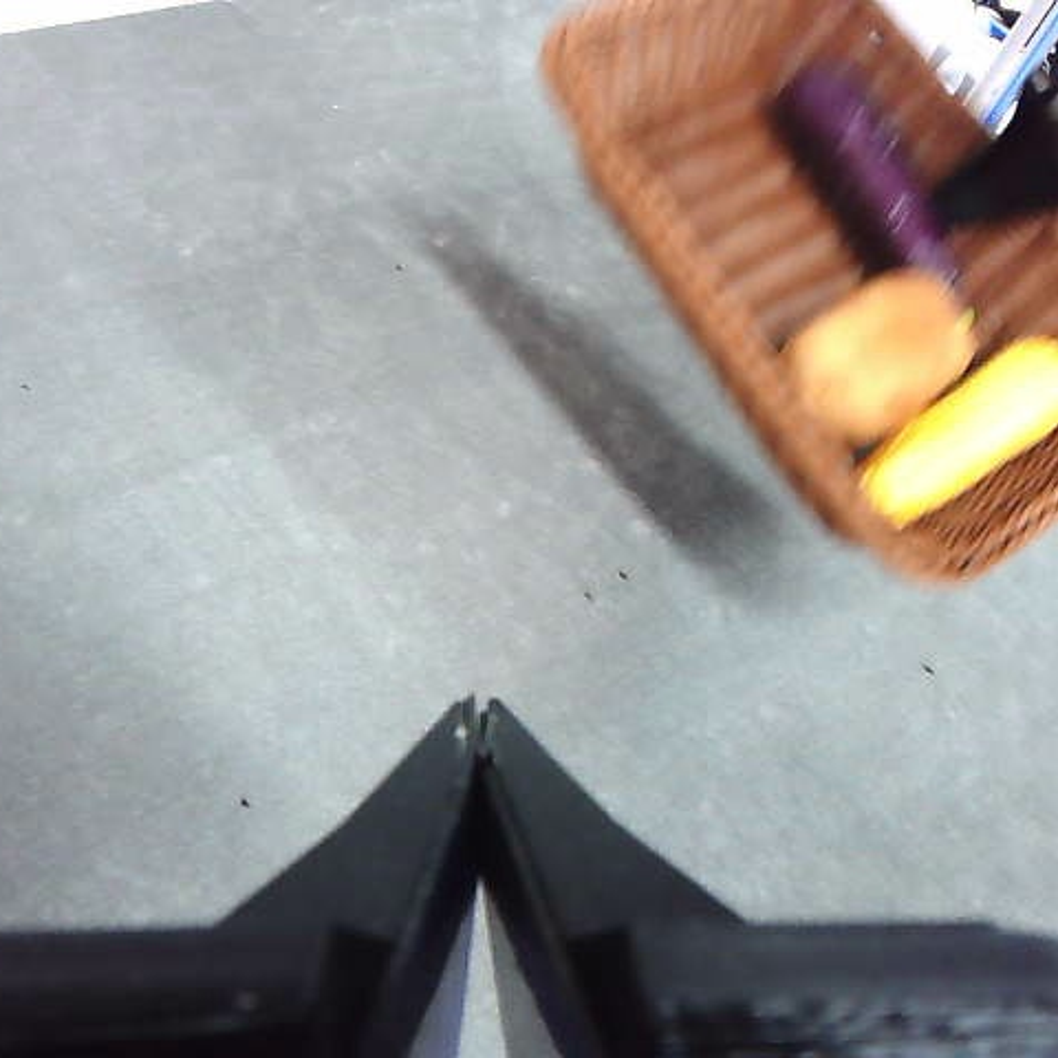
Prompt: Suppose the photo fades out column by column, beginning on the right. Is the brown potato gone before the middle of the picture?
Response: yes

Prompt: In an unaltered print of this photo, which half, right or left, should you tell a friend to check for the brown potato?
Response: right

